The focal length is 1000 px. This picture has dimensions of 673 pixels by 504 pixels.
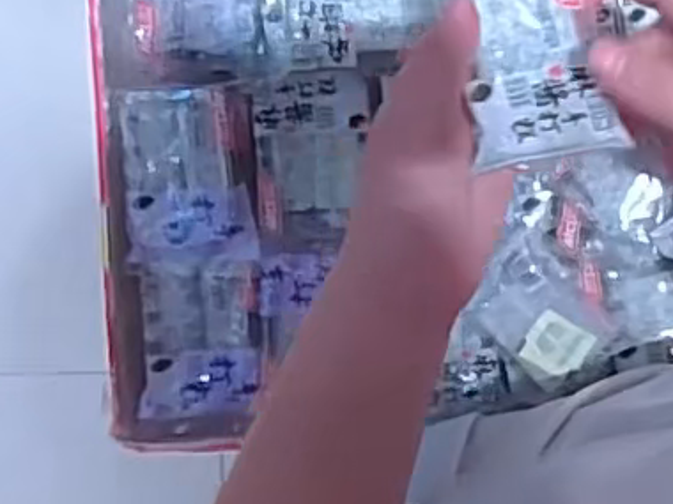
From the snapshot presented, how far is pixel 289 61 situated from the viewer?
0.529 m

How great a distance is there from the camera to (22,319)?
2.082m

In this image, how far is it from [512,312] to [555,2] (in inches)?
7.44

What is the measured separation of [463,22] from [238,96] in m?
0.192

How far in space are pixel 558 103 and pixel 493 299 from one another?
16.0cm

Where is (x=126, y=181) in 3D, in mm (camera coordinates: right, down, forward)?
(-106, -39, 562)

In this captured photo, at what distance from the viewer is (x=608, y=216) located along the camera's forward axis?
0.515m

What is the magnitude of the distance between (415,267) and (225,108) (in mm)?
185

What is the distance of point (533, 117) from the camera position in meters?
0.399

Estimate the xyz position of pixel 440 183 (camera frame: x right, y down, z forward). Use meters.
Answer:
(0.042, -0.027, 0.396)

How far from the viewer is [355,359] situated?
41.4cm

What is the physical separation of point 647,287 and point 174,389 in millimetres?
272

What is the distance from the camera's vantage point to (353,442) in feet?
1.356

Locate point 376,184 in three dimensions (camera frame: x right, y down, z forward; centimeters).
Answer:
(1.7, -2.7, 40.1)

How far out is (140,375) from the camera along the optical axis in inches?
23.44

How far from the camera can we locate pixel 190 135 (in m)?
0.545

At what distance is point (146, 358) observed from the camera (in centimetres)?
59.5
